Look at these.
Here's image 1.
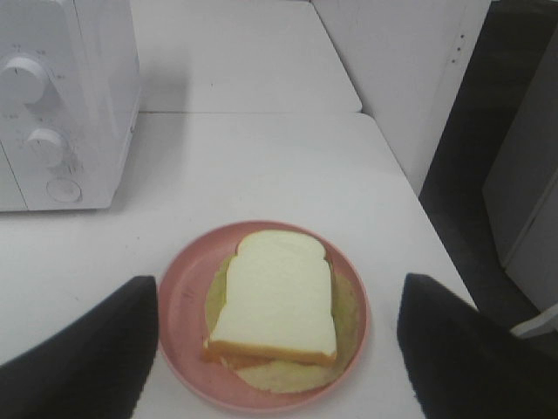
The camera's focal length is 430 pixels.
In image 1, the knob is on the left.
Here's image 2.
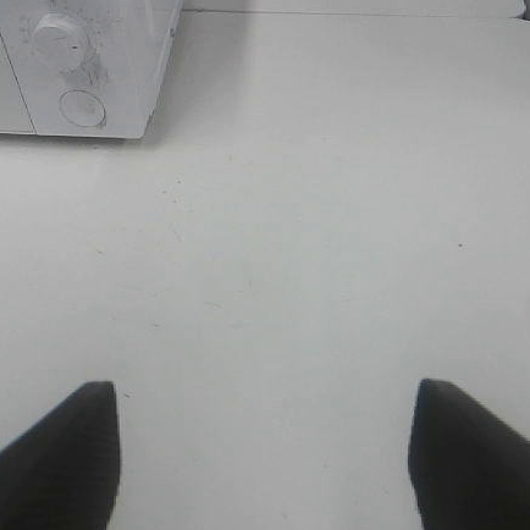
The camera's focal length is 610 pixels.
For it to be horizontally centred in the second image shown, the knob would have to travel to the right.
